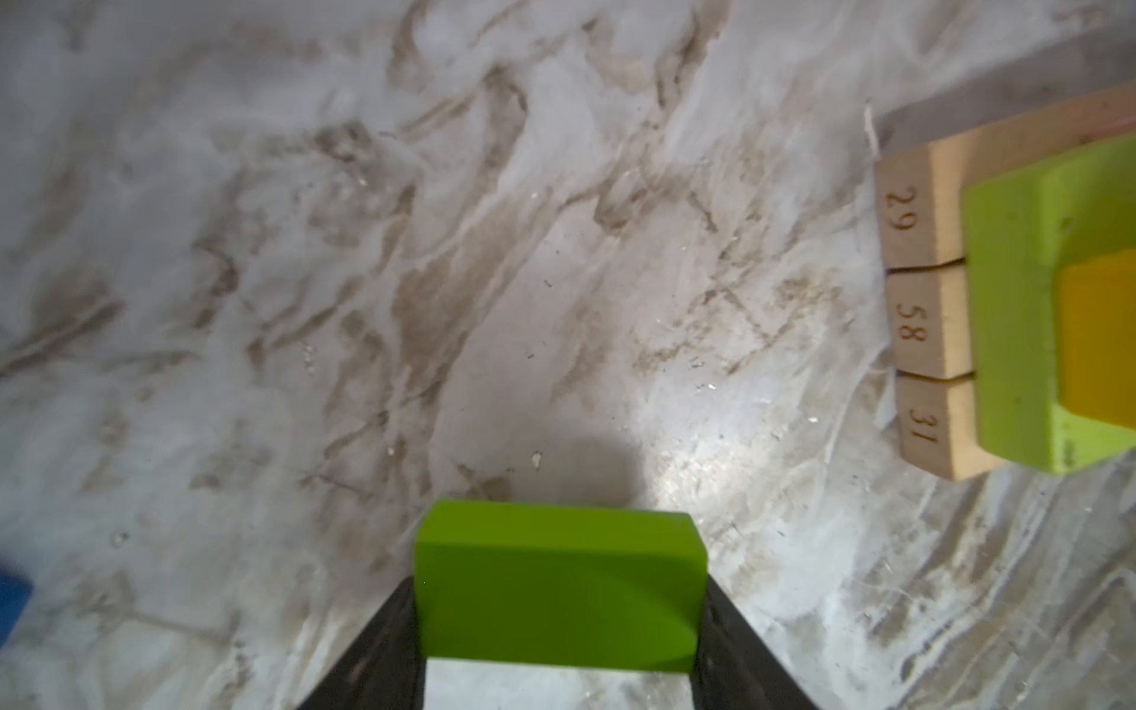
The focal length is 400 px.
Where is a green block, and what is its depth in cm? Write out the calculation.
Location: (550, 585)
Edges: (415, 577), (704, 594)
Span in the image = sqrt((704 - 415)^2 + (594 - 577)^2) = 289 px
Physical span ≈ 5.9 cm
Distance = focal length * physical span / span in the image = 400 * 5.9 / 289 = 8.2 cm
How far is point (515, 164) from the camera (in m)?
0.091
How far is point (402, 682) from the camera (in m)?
0.081
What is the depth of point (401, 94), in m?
0.086
